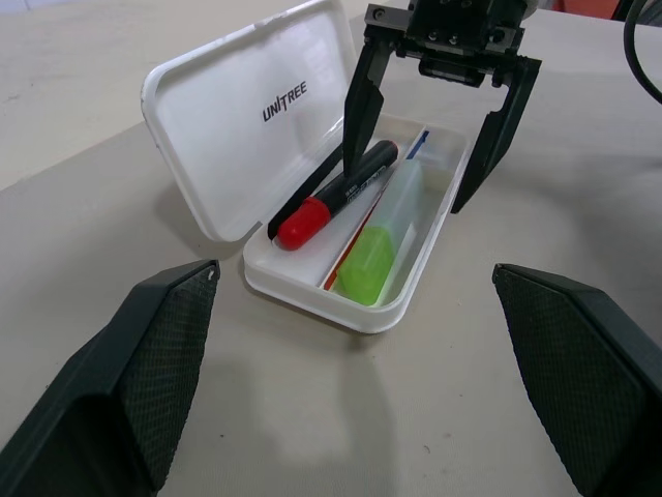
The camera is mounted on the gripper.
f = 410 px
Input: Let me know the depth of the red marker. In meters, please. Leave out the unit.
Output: 0.200
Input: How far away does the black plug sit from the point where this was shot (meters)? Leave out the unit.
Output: No black plug visible.
